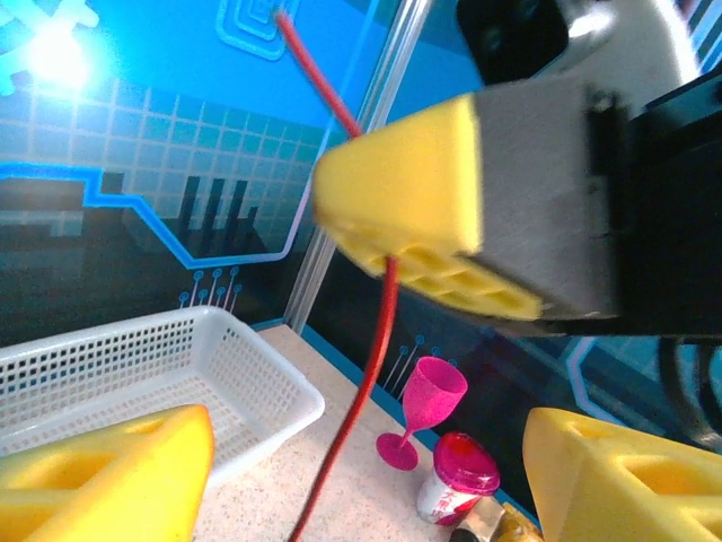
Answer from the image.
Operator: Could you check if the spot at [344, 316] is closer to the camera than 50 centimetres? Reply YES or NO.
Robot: NO
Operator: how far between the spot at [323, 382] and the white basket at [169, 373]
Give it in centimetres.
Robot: 26.8
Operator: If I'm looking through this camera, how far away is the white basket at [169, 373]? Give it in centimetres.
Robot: 65.7
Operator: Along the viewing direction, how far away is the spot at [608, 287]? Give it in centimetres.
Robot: 10.7
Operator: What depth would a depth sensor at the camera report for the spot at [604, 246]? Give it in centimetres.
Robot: 10.6
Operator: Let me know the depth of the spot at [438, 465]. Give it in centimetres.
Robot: 58.2
